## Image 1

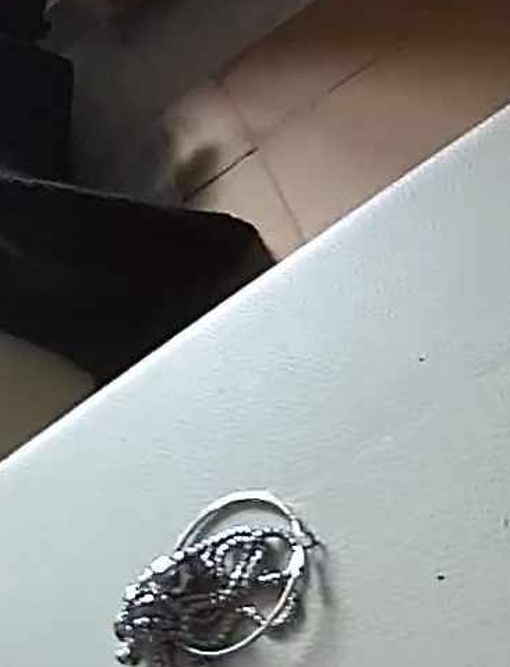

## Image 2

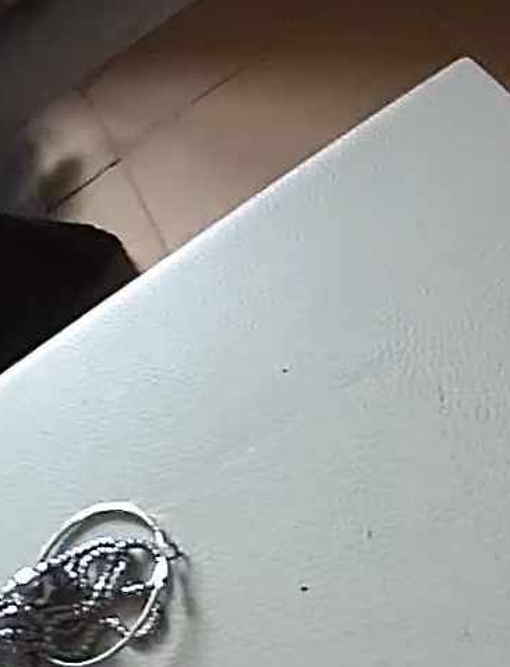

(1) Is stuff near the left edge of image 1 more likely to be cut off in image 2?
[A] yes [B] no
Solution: A
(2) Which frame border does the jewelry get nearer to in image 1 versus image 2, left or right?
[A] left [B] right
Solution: B
